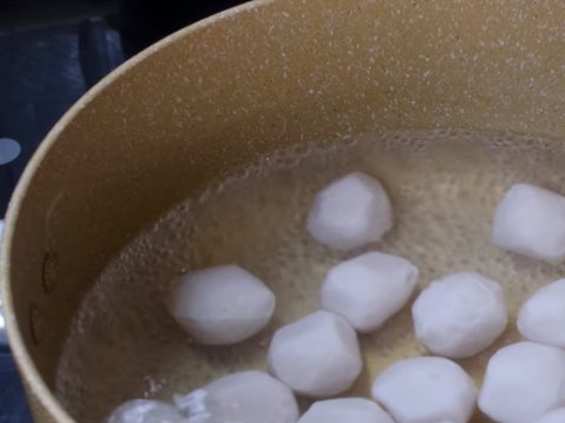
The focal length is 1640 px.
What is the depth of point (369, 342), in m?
0.480
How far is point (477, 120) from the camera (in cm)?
51.5
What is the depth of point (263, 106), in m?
0.492
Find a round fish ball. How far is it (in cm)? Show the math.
Location: (243, 409)
Opposite edges: (177, 403), (297, 411)
Size in pixels = sqrt((297 - 177)^2 + (411 - 403)^2) = 120 px
Real size ≈ 3.3 cm
Distance from the camera = focal length * real size / size in pixels = 1640 * 3.3 / 120 = 45.1 cm
